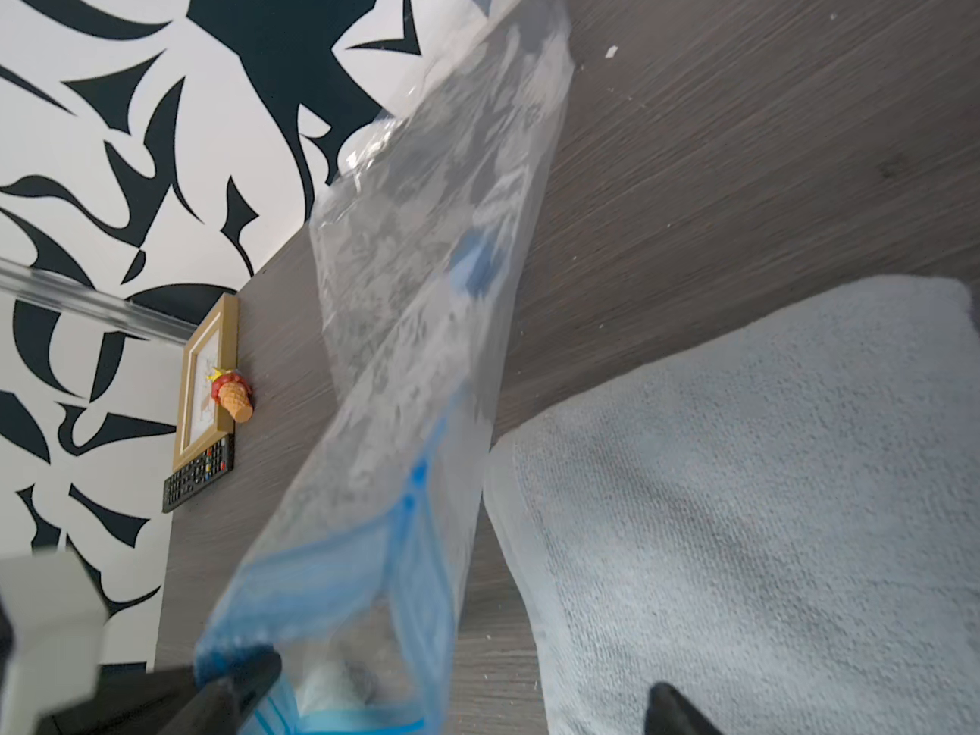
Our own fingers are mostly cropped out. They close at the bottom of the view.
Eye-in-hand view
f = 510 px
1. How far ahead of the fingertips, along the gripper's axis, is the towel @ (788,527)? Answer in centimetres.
approximately 7.9 cm
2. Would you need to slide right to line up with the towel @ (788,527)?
yep
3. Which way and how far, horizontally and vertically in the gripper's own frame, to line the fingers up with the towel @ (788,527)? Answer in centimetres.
11.6 cm to the right; 2.2 cm down
